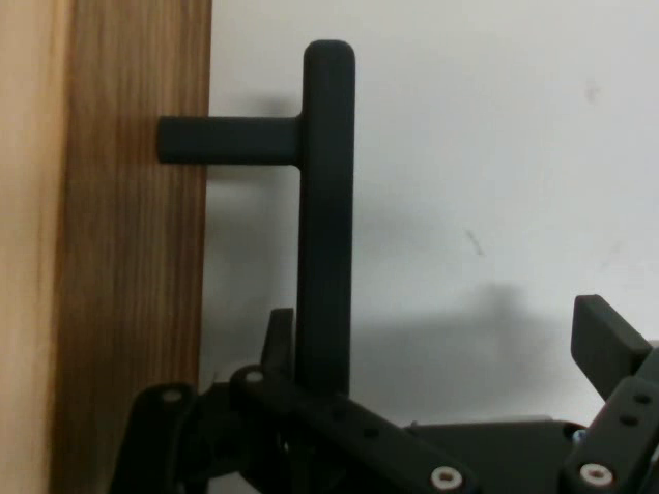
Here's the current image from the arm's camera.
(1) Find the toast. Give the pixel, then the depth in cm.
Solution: I can't see the toast here.
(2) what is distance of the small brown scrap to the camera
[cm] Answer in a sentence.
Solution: I can't find the small brown scrap in this picture.
